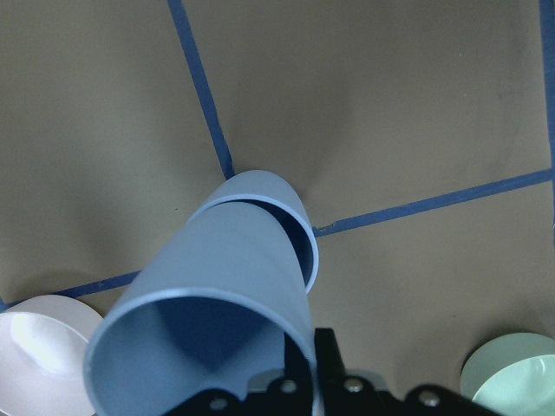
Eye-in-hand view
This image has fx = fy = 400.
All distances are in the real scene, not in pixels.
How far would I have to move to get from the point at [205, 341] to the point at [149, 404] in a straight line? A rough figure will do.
Straight line: 0.04 m.
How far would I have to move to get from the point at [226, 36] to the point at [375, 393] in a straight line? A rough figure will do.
Straight line: 0.25 m.
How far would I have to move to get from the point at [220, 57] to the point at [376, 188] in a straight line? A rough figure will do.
Straight line: 0.15 m.
